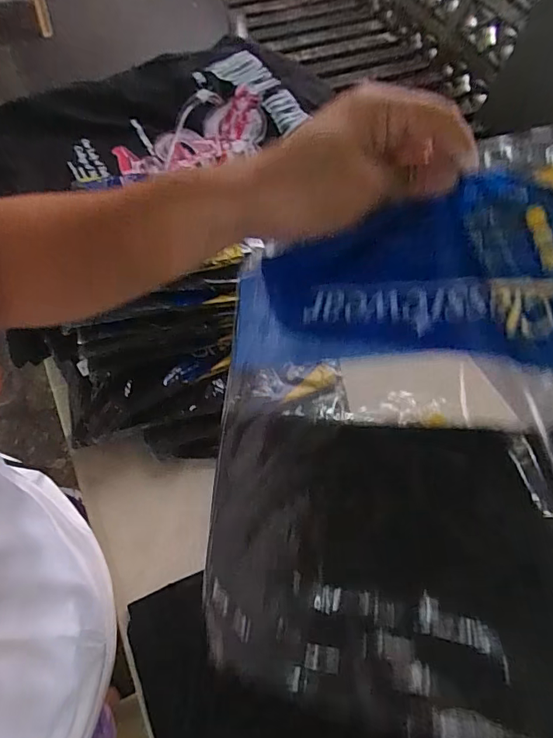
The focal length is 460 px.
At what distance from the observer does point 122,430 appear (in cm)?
55.7

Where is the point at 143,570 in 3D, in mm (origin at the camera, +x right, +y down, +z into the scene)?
(-166, 247, 534)

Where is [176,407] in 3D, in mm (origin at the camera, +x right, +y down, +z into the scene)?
(-130, 49, 562)

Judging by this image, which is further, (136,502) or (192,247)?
(136,502)

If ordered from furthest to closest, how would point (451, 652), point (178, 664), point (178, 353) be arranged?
1. point (178, 353)
2. point (178, 664)
3. point (451, 652)

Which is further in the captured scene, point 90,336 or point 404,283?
point 90,336

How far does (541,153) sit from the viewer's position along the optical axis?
255 mm

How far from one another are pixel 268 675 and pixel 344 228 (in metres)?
0.262

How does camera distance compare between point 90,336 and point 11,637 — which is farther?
point 90,336

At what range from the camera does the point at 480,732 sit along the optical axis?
0.224m

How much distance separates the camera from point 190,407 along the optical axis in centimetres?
56.4

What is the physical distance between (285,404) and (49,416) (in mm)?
1375

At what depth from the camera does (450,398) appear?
10.81 inches

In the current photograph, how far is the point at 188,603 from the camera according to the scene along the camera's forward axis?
470 mm

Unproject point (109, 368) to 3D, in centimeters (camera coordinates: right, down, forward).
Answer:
(-21.5, 0.0, 55.2)

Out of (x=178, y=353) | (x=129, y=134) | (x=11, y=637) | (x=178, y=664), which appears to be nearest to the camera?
(x=11, y=637)

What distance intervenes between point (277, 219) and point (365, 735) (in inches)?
16.19

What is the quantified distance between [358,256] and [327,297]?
3.0 cm

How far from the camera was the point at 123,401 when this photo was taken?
1.817ft

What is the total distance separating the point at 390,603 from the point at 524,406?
0.128m

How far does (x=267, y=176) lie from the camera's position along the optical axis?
0.259 m

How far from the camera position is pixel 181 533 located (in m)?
0.556
